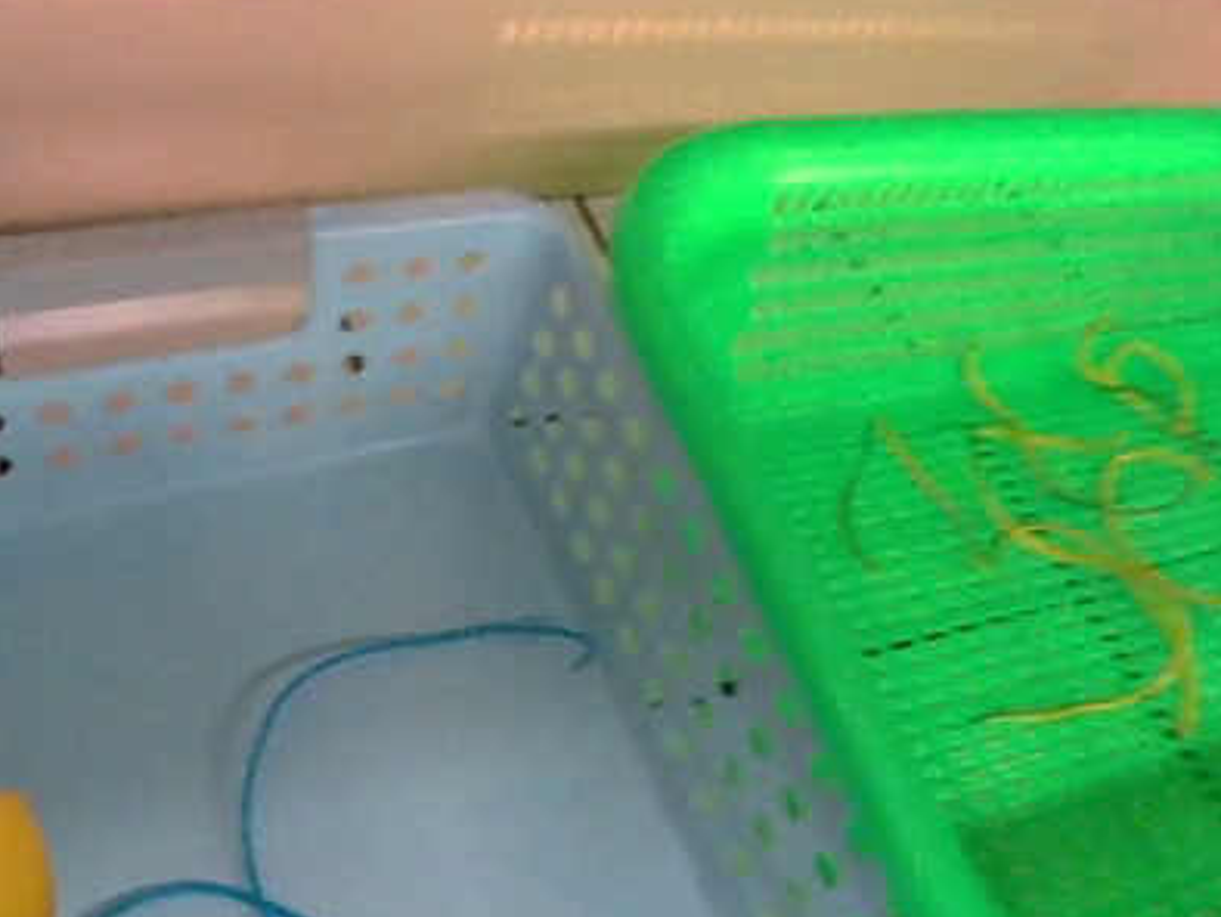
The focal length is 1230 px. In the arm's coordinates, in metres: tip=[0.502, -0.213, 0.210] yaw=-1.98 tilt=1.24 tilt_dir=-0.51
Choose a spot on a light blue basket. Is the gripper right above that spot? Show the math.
Light blue basket: at (147, 391)
Where the gripper would land: below the picture
Gap right in the picture ≈ -0.083 m
Gap up in the picture ≈ 0.170 m
Picture right, in the arm's axes = (cos(yaw), sin(yaw)) = (cos(-1.98), sin(-1.98)) = (-0.398, -0.917)
Picture up, in the arm's axes = (-sin(yaw), cos(yaw)) = (0.917, -0.398)
Move = gap right × picture right + gap up × picture up = -0.083 × (-0.398, -0.917) + 0.170 × (0.917, -0.398) = (0.189, 0.008) m
New position = tip + move = (0.502, -0.213) + (0.189, 0.008) = (0.691, -0.205) m
Distance to move = √(0.189² + 0.008²) = 0.189 m
Lined up (within 0.02 m)? 0.189 ≥ 0.02, so no
